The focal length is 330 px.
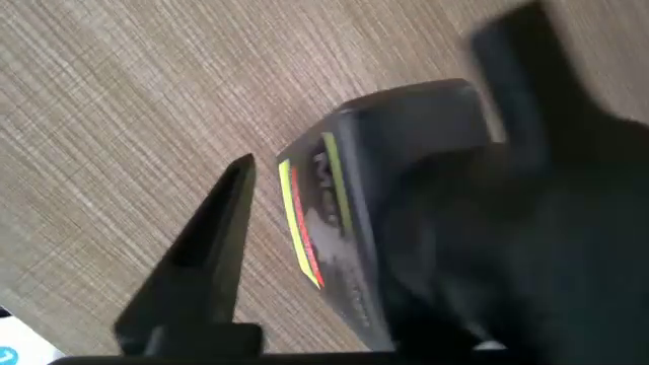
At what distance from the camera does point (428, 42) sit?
0.504 ft

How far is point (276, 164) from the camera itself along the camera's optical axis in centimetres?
14.8

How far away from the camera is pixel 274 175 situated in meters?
0.149

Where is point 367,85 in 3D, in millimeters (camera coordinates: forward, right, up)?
(153, 20, 44)

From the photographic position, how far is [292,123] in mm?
152

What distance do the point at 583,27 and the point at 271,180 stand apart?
0.170 metres

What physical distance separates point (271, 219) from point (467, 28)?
0.129 meters

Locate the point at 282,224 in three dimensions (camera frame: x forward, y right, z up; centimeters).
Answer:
(15.3, -1.9, -2.0)

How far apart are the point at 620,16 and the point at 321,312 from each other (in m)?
0.209

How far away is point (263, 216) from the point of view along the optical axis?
0.498 ft

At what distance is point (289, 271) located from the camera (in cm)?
15.6

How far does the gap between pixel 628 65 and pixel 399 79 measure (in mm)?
121

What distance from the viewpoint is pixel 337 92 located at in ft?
0.500

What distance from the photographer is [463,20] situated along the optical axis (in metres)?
0.156

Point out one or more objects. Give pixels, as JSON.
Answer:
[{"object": "dark striped box", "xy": [349, 193]}]
